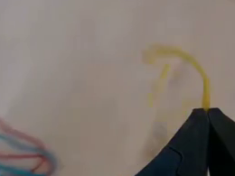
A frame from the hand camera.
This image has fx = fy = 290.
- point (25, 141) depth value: 0.31 m.
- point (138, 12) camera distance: 0.33 m.
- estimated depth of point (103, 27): 0.33 m.
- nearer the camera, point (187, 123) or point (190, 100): Point (187, 123).
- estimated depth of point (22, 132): 0.31 m.
